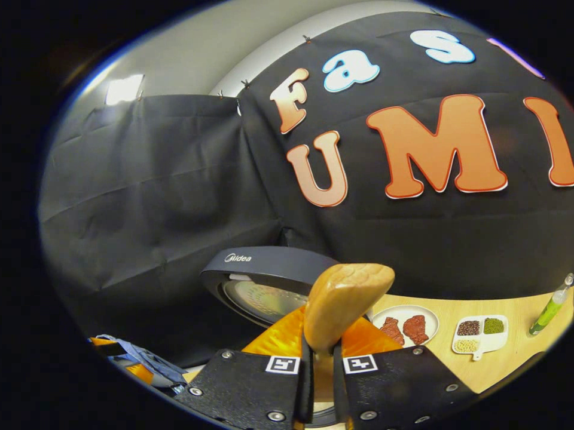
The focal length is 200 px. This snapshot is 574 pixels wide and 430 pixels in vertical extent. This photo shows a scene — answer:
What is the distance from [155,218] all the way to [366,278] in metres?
0.856

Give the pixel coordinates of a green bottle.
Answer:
(550,309)

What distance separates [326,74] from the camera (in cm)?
51.5

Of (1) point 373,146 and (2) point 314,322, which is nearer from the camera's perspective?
(2) point 314,322

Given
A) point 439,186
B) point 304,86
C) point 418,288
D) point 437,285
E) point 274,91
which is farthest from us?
point 274,91

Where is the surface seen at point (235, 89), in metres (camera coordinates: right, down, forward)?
(-0.390, -0.937, 0.989)

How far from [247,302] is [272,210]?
0.741 meters

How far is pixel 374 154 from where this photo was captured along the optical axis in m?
0.503

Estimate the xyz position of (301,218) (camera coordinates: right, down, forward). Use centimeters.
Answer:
(6.3, 1.6, 83.1)

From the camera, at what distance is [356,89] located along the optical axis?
462mm

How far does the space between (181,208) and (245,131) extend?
56.1 centimetres

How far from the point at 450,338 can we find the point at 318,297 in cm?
49.7

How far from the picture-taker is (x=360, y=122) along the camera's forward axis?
498 mm

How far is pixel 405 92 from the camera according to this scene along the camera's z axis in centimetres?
35.9

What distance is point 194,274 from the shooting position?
0.738 meters

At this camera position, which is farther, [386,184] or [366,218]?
[366,218]

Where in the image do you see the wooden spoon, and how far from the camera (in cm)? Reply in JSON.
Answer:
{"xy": [344, 301], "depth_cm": 7.3}

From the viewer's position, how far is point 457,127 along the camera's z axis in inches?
11.36

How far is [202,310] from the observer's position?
793 mm
